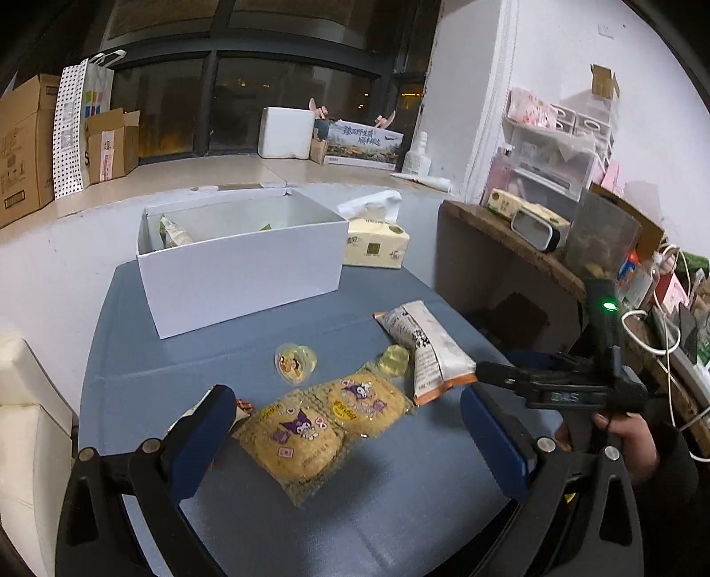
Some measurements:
Range to the open white box at <240, 266>?
=> 30.9cm
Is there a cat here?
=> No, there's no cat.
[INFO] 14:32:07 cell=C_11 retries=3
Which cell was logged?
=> C_11
Find the distance between the white-and-orange snack bag at <426, 350> and the camera.
=> 29.2cm
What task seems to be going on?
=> Snacks on the table seem to be getting sorted into the white box with grippers.
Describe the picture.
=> A gripper reaches over a blue-grey table holding packaged snacks, an open white box and a tissue box, with a window ledge and a cluttered shelf behind.
